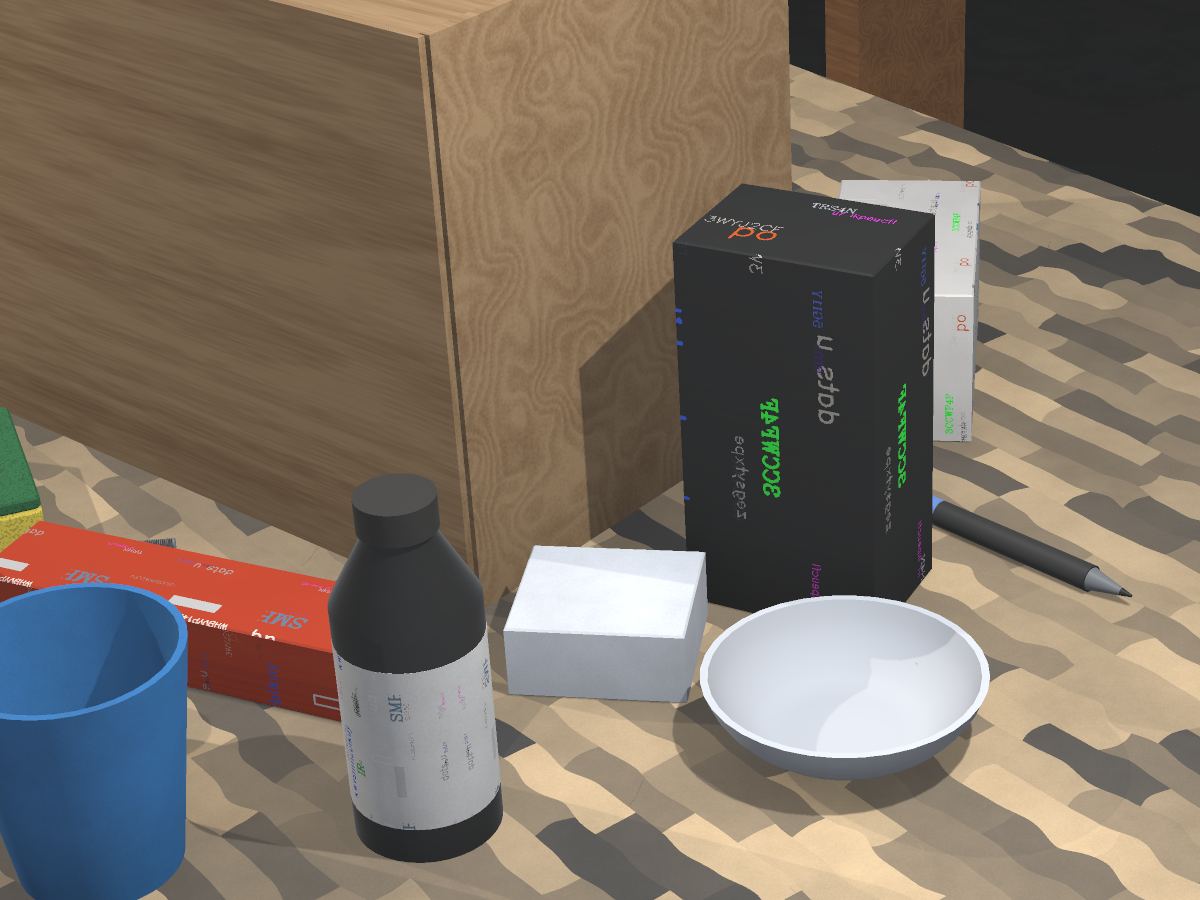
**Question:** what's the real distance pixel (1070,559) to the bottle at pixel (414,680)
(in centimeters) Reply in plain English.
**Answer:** Going straight from pixel (1070,559) to the bottle at pixel (414,680) covers 31.7 cm.

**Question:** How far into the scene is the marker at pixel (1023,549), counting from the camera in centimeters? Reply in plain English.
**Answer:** The camera sees the marker at pixel (1023,549) at a depth of 108.5 cm.

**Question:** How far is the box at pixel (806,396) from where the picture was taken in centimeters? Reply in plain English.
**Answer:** The box at pixel (806,396) is at a depth of 100.6 cm.

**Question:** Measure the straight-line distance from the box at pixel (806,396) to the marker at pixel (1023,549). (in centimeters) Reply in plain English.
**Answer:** The box at pixel (806,396) and the marker at pixel (1023,549) sit about 14.2 cm from each other.

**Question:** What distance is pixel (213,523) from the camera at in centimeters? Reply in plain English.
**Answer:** Relative to the camera, pixel (213,523) sits at a depth of 116.1 cm.

